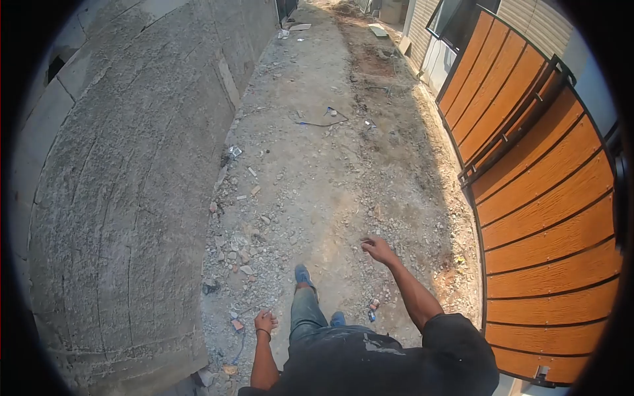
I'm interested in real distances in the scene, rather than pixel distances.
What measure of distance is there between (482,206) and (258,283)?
2.01 m

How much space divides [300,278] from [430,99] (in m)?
2.65

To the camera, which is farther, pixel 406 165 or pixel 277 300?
pixel 406 165

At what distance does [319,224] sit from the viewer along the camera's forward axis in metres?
1.55

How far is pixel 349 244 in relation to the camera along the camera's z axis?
150.6 centimetres

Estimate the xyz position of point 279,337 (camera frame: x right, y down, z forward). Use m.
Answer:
(-0.296, 0.972, 1.219)

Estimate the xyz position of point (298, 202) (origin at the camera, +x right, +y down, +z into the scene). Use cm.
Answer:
(-17.1, -1.1, 163.5)

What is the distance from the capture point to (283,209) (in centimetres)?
160.4

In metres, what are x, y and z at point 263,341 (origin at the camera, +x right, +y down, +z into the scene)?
(-0.175, 0.424, 0.502)

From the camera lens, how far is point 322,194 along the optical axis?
1667 millimetres

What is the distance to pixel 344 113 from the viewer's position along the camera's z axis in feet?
6.99

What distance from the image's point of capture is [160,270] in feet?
2.73

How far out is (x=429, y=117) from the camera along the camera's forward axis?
2.10m

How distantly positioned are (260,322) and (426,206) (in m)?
1.71

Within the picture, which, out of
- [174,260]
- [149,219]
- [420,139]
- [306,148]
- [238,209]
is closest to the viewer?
[149,219]

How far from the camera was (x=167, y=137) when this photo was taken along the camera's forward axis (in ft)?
2.96

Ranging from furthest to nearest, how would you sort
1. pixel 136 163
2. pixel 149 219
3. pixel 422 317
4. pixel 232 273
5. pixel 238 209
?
pixel 238 209 → pixel 232 273 → pixel 149 219 → pixel 136 163 → pixel 422 317

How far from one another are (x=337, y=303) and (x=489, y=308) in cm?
139.4

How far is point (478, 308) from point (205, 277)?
2362 mm

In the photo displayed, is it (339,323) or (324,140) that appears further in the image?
(324,140)

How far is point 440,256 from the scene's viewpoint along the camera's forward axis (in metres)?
1.58

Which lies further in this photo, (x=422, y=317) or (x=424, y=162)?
(x=424, y=162)

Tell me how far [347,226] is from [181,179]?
1255 mm
